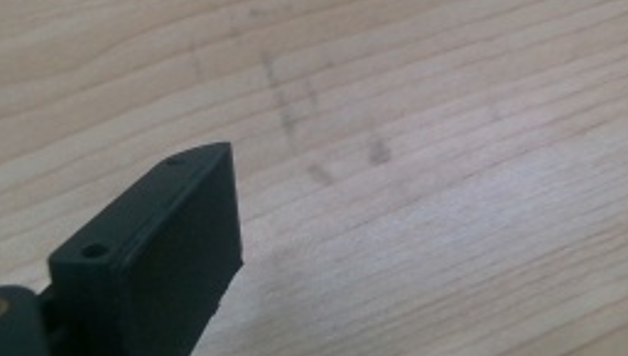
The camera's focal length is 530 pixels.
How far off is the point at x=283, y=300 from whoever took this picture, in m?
0.13 m
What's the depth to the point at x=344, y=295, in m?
0.13 m
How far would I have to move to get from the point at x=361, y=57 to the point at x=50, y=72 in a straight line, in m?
0.09 m
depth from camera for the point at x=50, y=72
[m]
0.16 m
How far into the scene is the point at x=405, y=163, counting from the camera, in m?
0.14 m
